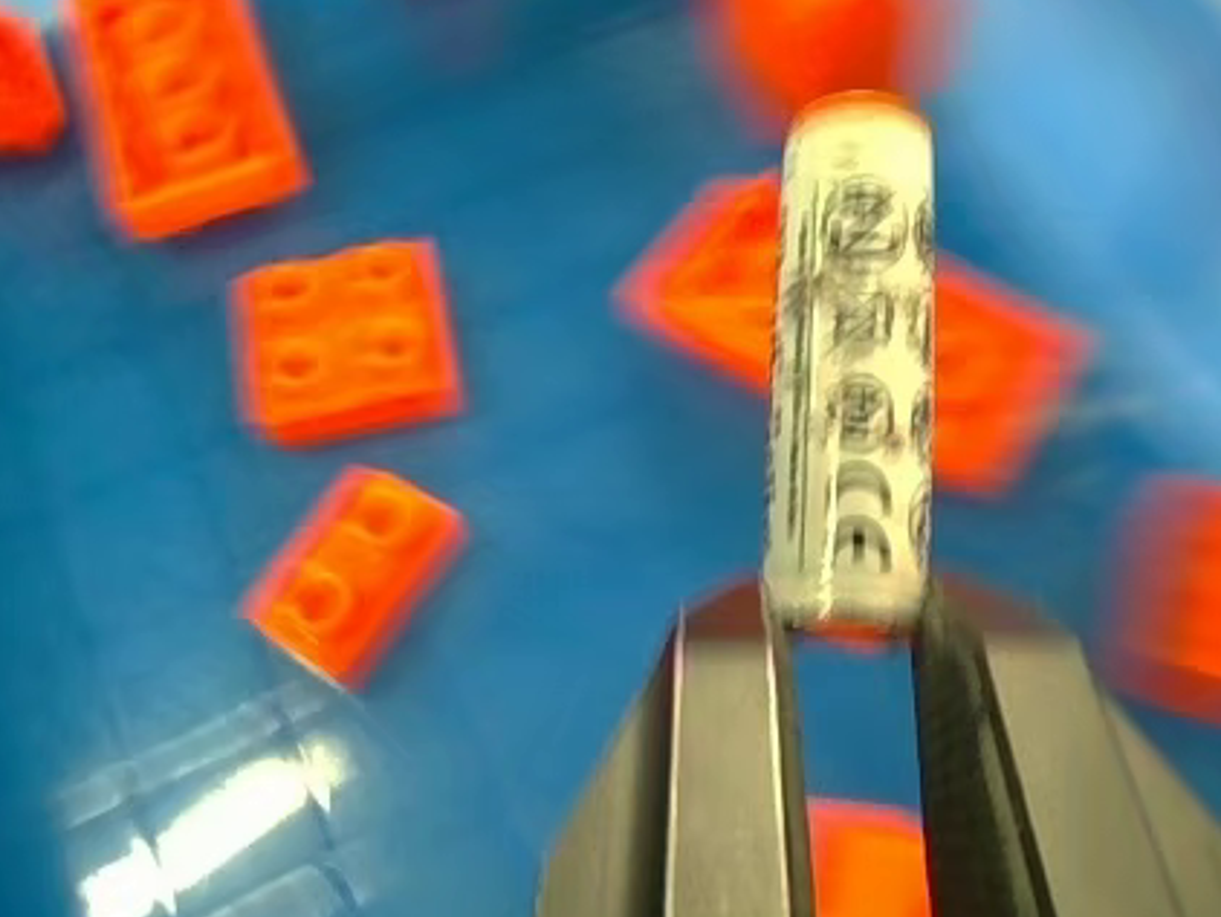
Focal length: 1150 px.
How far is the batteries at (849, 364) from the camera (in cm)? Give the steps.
Real size ≈ 1.5 cm
Opposite edges: (772, 361), (931, 368)
Size in the image = √((931 - 772)² + (368 - 361)²) = 159 px
Depth = focal length × real size / size in the image = 1150 × 1.5 / 159 = 10.8 cm
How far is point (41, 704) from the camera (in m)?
0.176
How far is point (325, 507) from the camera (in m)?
0.187
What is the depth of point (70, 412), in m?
0.197
